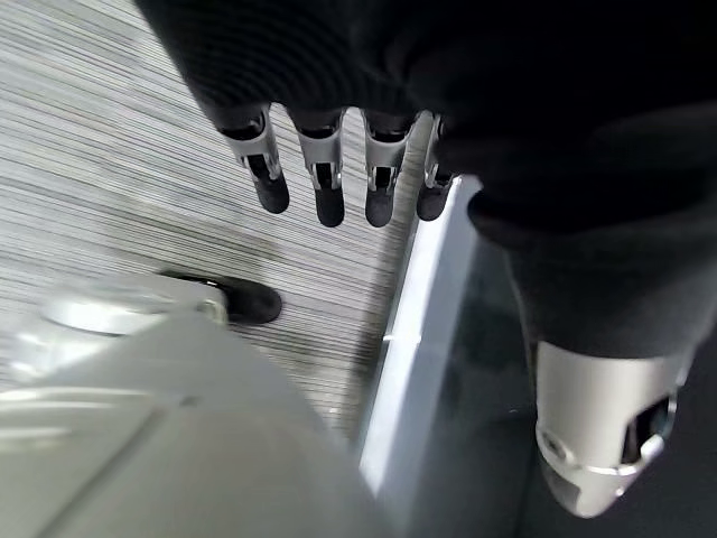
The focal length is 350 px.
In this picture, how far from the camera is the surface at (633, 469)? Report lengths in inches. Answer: About 2.9 in
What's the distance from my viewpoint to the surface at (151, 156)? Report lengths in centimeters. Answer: About 46.0 cm
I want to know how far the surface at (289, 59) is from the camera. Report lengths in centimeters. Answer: About 6.6 cm
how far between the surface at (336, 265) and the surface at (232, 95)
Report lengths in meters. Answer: About 0.478 m
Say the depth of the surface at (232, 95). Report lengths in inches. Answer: About 3.1 in
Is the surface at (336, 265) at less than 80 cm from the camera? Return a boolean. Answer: True
